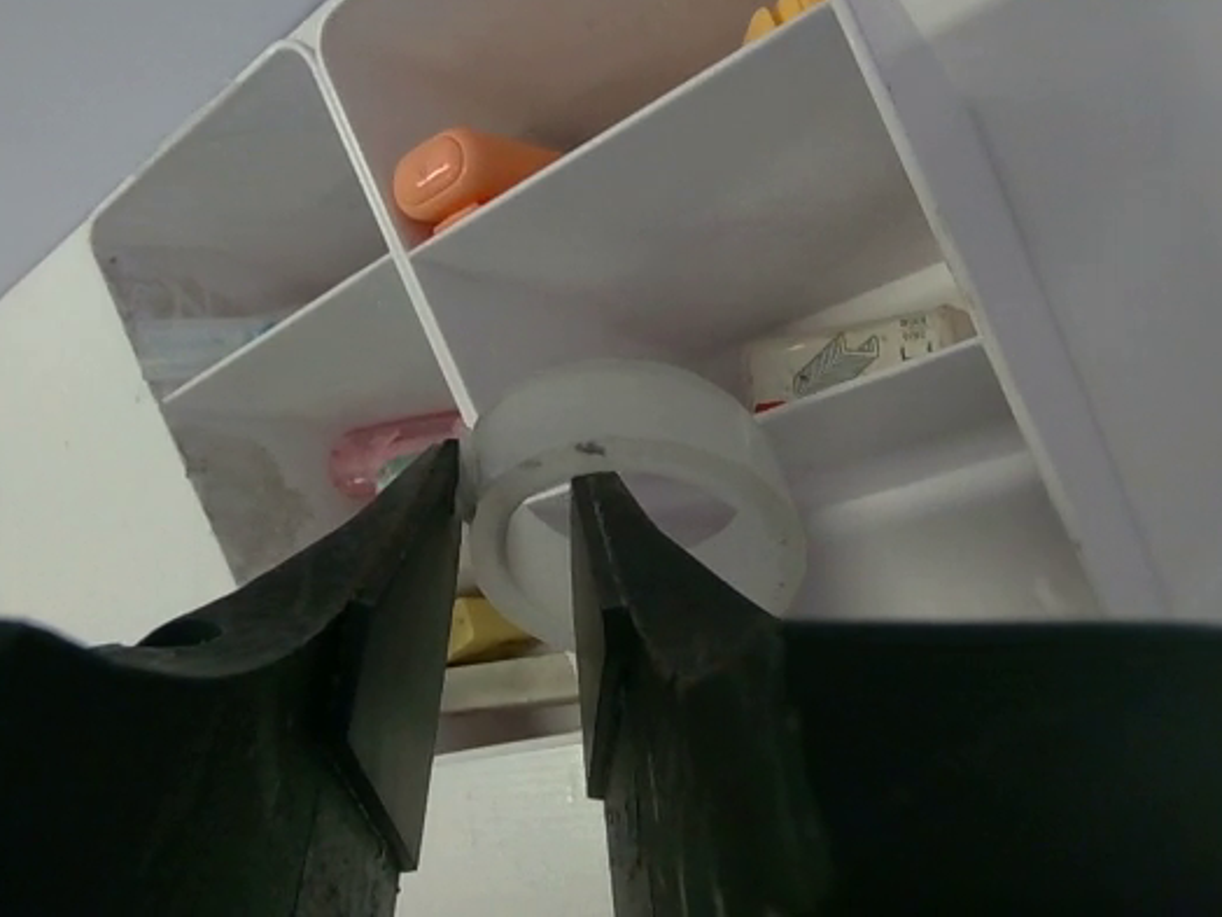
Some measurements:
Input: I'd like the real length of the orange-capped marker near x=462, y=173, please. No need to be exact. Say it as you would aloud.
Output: one inch
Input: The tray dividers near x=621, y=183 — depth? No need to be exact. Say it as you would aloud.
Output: seven inches
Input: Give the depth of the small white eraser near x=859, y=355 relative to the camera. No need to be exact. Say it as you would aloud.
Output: nine inches
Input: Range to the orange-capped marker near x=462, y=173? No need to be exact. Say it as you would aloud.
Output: seven inches
